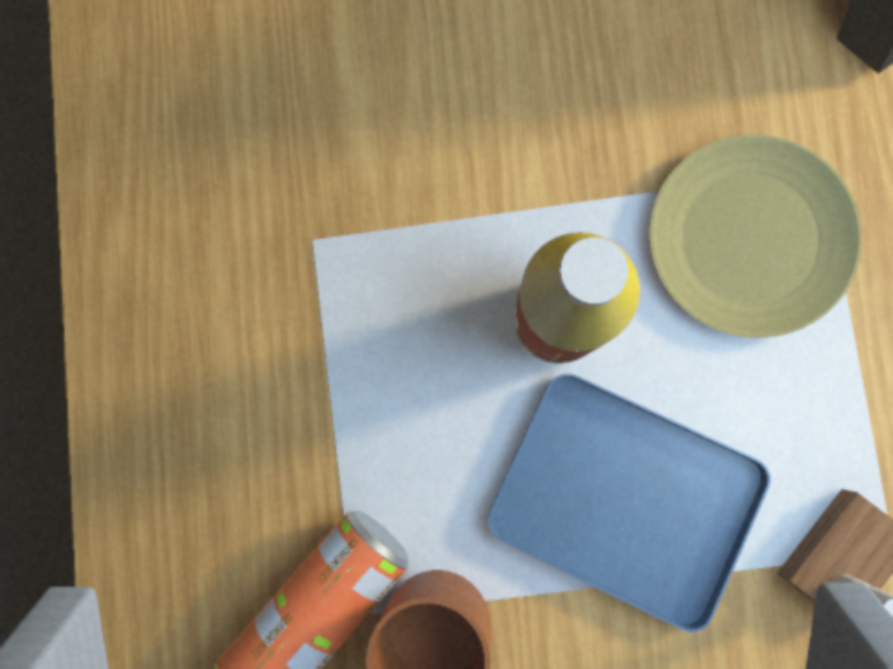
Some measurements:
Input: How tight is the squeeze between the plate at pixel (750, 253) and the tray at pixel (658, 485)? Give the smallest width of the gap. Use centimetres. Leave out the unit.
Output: 6.7
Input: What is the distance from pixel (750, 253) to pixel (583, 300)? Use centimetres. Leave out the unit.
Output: 23.5
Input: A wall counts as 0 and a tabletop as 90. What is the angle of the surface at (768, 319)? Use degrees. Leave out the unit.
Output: 65
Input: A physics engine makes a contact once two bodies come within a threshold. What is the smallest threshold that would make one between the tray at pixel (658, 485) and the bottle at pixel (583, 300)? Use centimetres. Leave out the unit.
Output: 0.7
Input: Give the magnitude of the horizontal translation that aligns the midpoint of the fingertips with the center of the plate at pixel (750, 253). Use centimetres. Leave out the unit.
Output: 23.9
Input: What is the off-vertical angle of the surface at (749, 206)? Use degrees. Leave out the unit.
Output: 90
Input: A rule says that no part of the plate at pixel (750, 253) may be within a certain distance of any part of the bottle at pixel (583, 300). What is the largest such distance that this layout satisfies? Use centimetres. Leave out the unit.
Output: 4.0
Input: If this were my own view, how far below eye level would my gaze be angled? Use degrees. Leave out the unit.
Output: 83
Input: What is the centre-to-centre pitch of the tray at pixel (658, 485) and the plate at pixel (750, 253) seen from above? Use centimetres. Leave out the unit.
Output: 19.6
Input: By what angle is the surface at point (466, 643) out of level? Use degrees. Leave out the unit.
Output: 0
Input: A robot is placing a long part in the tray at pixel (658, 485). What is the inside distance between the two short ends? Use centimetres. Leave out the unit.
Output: 15.2
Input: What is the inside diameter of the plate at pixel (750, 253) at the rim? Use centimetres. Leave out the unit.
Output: 13.5
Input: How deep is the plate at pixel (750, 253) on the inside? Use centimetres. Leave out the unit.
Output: 1.0
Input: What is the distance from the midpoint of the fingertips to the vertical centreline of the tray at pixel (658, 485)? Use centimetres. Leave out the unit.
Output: 9.6
